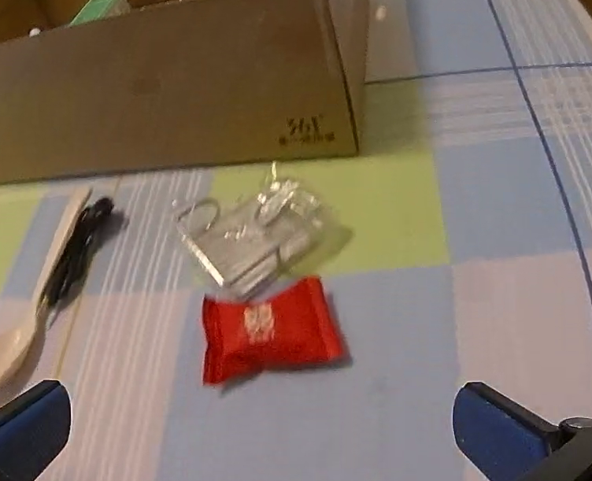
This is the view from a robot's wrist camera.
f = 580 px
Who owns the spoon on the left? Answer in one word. Unknown
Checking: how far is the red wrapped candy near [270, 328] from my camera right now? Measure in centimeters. 28.3 centimetres
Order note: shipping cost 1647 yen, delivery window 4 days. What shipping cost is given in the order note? The shipping cost is 1647 yen.
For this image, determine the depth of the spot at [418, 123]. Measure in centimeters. 39.0 centimetres
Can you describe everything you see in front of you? I see a surface covered with a checked cloth in blue, green and pale pink. On it are a small red wrapped packet, a clear plastic item, a light-coloured spoon and a bundle of black cord, with a brown box behind them. The dark tips of my gripper show at the bottom corners.
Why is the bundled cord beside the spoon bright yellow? It isn't yellow; it's black.
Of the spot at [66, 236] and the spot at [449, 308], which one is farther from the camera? the spot at [66, 236]
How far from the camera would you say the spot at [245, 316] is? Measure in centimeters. 28.7 centimetres
